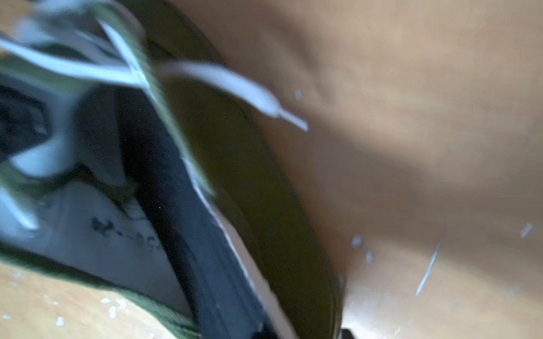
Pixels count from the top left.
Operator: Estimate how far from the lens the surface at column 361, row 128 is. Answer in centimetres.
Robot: 15.8 cm.
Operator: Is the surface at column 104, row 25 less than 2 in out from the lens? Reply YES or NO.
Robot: NO.
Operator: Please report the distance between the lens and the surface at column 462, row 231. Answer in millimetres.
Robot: 137 mm.
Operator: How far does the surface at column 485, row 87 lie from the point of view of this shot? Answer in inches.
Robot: 5.4 in.
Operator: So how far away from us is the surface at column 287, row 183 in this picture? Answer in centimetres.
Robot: 16.8 cm.
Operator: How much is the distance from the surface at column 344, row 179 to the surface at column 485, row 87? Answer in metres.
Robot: 0.085 m.
